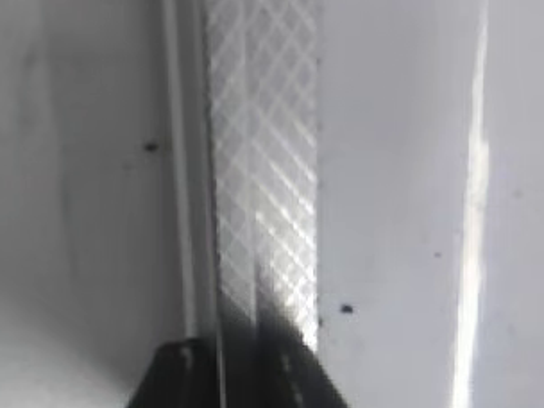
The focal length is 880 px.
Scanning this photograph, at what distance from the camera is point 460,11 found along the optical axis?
118 mm

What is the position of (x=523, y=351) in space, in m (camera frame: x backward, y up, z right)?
(-0.144, -0.023, 0.040)

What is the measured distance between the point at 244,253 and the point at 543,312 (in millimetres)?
56

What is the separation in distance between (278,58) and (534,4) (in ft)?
0.129

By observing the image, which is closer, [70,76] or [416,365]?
[70,76]

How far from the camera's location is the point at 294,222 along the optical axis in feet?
0.373

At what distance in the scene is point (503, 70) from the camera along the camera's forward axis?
4.89 inches

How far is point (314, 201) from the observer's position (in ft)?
0.373

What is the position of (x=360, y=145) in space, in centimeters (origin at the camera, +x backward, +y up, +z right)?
(-12.1, 0.8, 1.2)

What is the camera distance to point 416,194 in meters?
0.127

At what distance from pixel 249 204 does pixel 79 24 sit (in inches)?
1.20

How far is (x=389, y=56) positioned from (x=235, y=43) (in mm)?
24

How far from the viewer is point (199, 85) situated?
0.106 metres

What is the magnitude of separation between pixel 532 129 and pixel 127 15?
61mm

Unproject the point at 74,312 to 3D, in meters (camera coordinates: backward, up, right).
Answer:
(-0.118, -0.015, -0.027)

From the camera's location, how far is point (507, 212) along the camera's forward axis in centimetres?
13.3

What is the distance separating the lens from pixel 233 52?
0.103m

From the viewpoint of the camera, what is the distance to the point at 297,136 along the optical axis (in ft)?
0.360

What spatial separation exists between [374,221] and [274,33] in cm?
3.4
